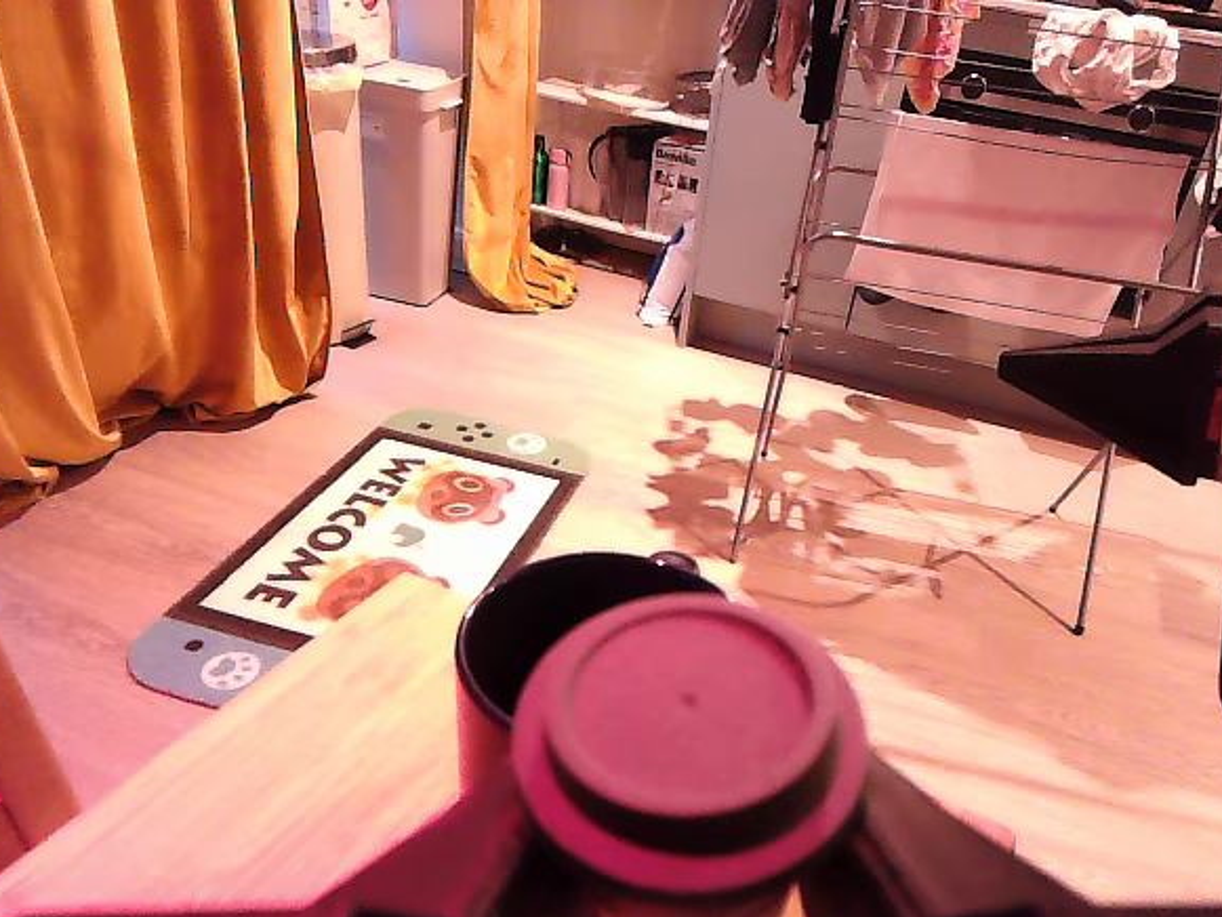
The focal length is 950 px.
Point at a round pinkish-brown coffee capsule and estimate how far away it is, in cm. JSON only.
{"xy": [686, 737], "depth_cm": 8.7}
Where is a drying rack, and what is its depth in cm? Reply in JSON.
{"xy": [979, 257], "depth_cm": 155.9}
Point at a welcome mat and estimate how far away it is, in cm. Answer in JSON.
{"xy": [358, 552], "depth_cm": 163.4}
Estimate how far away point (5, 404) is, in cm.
155.6
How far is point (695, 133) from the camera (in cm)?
277.7
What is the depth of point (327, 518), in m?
1.708
